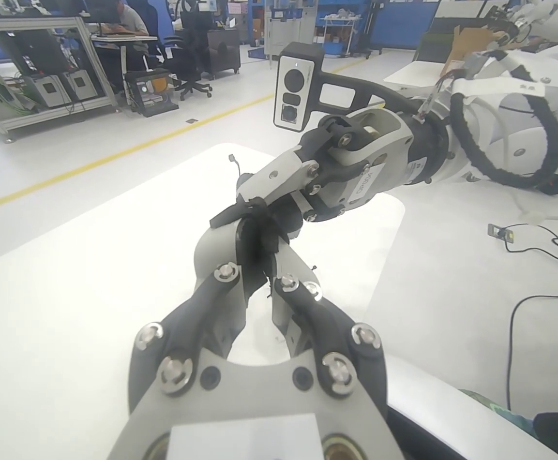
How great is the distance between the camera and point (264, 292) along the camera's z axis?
35.4cm

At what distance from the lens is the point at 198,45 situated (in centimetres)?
300.0

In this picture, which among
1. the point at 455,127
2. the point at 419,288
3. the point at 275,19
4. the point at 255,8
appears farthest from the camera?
the point at 255,8

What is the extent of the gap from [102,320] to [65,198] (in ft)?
5.77

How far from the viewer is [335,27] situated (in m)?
4.81

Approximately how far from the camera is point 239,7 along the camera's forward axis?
4252mm

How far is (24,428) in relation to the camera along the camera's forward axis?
0.22 meters

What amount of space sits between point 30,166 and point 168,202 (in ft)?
7.31

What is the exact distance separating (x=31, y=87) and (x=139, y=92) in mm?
982

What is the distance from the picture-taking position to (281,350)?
11.75 inches

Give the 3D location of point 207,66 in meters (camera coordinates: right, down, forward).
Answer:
(-1.139, -2.597, 3.262)

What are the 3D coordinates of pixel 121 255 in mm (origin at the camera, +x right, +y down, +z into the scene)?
(-301, 48, 385)

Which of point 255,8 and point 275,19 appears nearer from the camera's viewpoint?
point 275,19

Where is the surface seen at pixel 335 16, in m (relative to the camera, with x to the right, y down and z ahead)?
(1.188, -4.641, 4.708)

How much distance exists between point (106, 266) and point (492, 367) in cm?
135.8

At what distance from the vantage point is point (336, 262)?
403 mm

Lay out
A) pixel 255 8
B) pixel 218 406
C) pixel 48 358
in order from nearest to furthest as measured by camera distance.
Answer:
pixel 218 406 < pixel 48 358 < pixel 255 8

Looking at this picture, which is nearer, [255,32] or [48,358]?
[48,358]

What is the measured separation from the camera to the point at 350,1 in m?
4.55

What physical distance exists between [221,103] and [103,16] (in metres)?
1.42

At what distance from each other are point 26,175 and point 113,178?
0.72m

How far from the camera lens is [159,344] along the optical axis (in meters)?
0.07

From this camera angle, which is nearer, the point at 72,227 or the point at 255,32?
the point at 72,227
